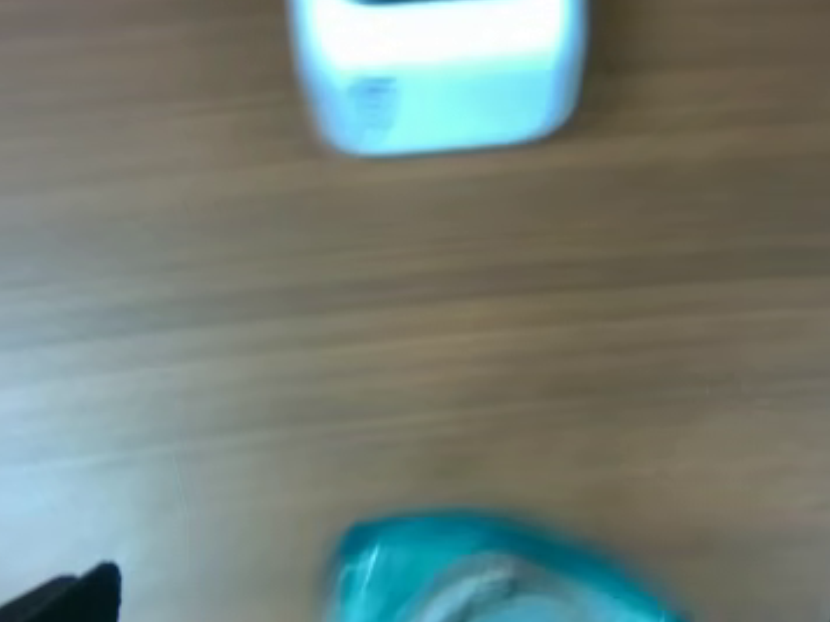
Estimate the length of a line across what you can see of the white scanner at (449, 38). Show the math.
Actual size ~ 10.1 cm
Opposite edges: (294, 38), (586, 38)
Size in the image = 586 - 294 = 292 px
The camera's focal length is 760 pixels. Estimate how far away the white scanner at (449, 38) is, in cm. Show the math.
Depth = focal length * actual size / size in the image = 760 * 10.1 / 292 = 26.3 cm
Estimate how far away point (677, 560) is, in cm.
27.1
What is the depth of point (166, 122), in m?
0.31
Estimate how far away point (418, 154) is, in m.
0.31
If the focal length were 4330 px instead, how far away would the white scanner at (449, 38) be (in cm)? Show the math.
Depth = focal length * actual size / size in the image = 4330 * 10.1 / 292 = 149.8 cm
